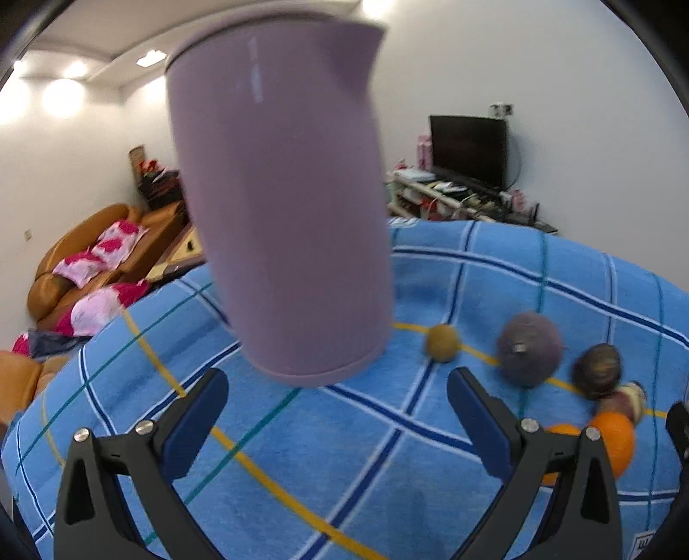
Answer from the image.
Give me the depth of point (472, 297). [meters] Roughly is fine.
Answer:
0.20 m
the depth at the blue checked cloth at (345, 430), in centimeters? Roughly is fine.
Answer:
15 cm
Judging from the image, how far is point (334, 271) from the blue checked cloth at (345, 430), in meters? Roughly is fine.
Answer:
0.10 m
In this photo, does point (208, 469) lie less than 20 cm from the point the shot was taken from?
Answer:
yes
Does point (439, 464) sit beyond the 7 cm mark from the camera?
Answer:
yes
